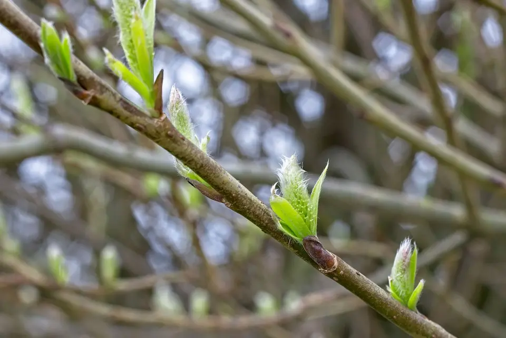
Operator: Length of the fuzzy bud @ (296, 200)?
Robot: 20 mm
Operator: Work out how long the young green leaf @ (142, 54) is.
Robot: 21 mm
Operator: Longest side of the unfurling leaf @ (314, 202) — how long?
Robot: 17 mm
